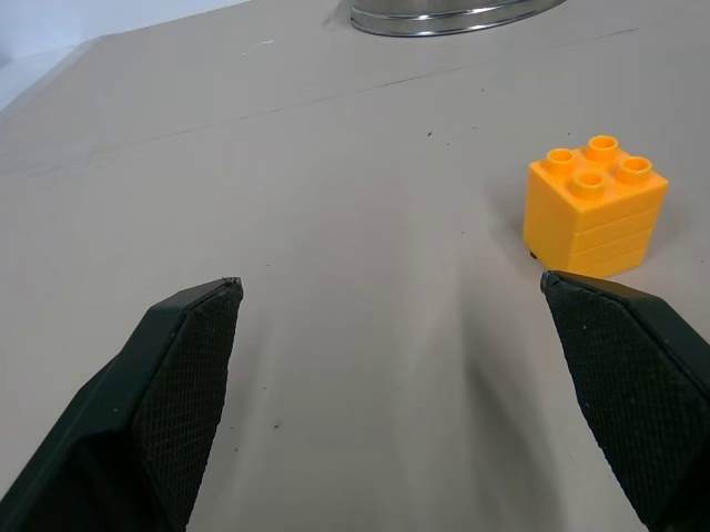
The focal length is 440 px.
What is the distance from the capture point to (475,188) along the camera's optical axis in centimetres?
19.7

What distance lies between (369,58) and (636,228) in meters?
0.264

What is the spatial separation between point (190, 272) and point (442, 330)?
0.365ft

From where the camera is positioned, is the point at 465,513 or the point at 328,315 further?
the point at 328,315

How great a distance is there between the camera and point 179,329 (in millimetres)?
70

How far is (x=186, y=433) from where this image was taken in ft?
0.225

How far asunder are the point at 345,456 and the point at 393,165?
0.147 metres

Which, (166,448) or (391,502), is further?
(391,502)

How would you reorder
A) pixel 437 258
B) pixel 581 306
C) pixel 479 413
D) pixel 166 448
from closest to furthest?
pixel 166 448
pixel 581 306
pixel 479 413
pixel 437 258

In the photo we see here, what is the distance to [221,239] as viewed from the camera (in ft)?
0.664

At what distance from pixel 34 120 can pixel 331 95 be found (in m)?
0.291

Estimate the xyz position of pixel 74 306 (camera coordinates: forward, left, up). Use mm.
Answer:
(189, 122, -17)

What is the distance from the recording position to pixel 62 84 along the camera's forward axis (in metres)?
0.461

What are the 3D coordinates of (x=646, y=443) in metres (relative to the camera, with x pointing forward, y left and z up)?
(0.066, -0.045, -0.027)

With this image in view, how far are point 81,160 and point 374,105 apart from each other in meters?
0.206

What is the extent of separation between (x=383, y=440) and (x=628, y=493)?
0.065 meters

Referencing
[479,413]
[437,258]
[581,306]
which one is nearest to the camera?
[581,306]

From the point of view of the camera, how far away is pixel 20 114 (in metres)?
0.416

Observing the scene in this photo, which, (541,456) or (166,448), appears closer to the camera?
(166,448)

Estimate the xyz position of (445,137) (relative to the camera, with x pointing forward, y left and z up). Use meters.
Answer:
(0.232, -0.048, 0.069)

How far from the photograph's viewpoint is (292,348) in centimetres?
15.1

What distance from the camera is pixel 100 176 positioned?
0.277m

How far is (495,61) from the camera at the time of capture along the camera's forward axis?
293 millimetres
